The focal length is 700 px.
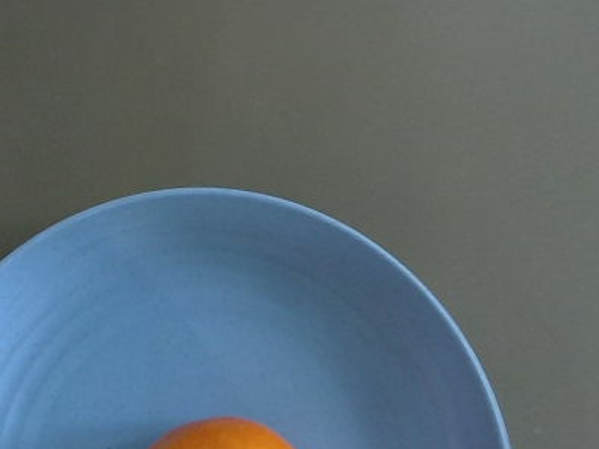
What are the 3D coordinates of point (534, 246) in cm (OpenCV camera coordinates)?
(9.4, 0.9, 29.0)

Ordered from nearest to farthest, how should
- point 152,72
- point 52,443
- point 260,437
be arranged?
point 260,437 → point 52,443 → point 152,72

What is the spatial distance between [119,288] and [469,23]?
18.4 cm

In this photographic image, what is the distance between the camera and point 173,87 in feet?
0.973

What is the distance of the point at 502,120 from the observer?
297 millimetres

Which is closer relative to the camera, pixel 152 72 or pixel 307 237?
pixel 307 237

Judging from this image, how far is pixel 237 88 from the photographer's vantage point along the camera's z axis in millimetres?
297

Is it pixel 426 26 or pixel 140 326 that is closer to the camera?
pixel 140 326

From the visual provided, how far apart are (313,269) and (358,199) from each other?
4.0 centimetres

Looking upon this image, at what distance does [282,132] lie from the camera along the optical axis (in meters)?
0.295

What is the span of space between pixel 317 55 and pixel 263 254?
0.091 m

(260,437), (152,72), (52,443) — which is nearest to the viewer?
(260,437)

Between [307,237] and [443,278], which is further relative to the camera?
[443,278]

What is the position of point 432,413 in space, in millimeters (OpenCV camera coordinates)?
(49, 70, 267)

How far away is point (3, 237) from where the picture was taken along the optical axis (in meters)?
0.287

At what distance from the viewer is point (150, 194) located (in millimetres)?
260

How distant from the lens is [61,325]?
272 millimetres

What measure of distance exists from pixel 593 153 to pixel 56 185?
0.223 metres

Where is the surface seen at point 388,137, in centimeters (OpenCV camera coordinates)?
(3.7, -3.7, 29.5)

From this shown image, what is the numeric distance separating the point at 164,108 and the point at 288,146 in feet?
0.183

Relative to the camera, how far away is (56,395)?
0.894 feet

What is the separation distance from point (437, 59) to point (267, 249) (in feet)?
0.362

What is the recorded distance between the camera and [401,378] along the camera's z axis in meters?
0.270
